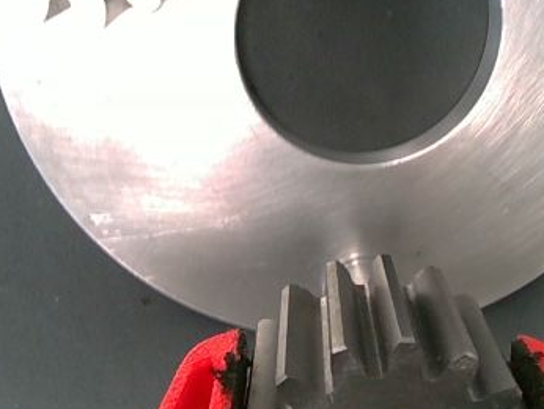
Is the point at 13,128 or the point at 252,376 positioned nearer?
the point at 252,376

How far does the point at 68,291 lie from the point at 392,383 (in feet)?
0.28

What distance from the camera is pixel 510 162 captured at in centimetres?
12.6

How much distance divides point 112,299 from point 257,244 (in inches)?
1.46

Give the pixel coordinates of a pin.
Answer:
(352, 265)

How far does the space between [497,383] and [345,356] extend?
0.02 meters

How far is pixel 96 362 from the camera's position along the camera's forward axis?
15.0 cm

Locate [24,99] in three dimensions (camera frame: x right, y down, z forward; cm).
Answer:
(-4.6, -1.9, 11.7)

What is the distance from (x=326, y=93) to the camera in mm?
125

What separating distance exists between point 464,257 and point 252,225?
1.91 inches

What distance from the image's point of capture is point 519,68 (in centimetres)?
11.8

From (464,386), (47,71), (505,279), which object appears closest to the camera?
(464,386)

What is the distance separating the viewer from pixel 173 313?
0.14 m

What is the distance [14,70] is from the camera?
114mm

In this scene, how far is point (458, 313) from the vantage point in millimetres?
88

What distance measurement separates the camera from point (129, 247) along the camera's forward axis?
131mm

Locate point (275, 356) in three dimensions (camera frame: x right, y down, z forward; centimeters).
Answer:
(0.1, 2.2, 8.8)
